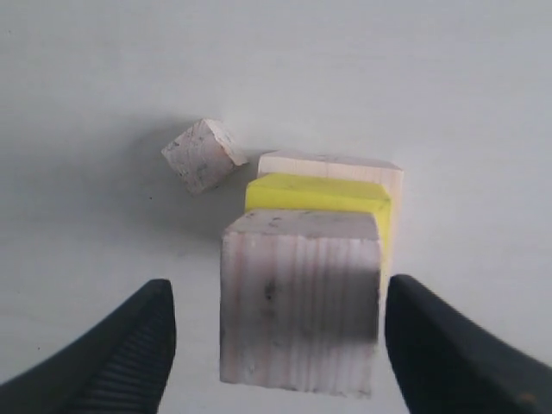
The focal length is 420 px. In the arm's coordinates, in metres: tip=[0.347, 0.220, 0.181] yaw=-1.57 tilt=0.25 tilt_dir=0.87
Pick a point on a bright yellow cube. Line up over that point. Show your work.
Bright yellow cube: pixel (286, 191)
Going straight down, the gripper lands at: (281, 304)
Error right in the image ≈ -0.008 m
Error up in the image ≈ 0.021 m
Image right, in the arm's axes = (cos(yaw), sin(yaw)) = (cos(-1.57), sin(-1.57)) = (0.001, -1.000)
Image up, in the arm's axes = (-sin(yaw), cos(yaw)) = (1.000, 0.001)
Move = error right × image right + error up × image up = -0.008 × (0.001, -1.000) + 0.021 × (1.000, 0.001) = (0.021, 0.008) m
Goal = tip + move = (0.347, 0.220) + (0.021, 0.008) = (0.368, 0.228) m
Distance to move = √(0.021² + 0.008²) = 0.022 m
Lined up before the move (within 0.02 m)? 0.022 ≥ 0.02, so no
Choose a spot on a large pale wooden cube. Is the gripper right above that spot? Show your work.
Large pale wooden cube: pixel (299, 269)
Going straight down, the gripper lands at: (281, 304)
Error right in the image ≈ 0.005 m
Error up in the image ≈ 0.011 m
Image right, in the arm's axes = (cos(yaw), sin(yaw)) = (cos(-1.57), sin(-1.57)) = (0.001, -1.000)
Image up, in the arm's axes = (-sin(yaw), cos(yaw)) = (1.000, 0.001)
Move = error right × image right + error up × image up = 0.005 × (0.001, -1.000) + 0.011 × (1.000, 0.001) = (0.011, -0.005) m
Goal = tip + move = (0.347, 0.220) + (0.011, -0.005) = (0.358, 0.215) m
Distance to move = √(0.011² + (-0.005)²) = 0.012 m
Lined up (within 0.02 m)? 0.012 < 0.02, so yes
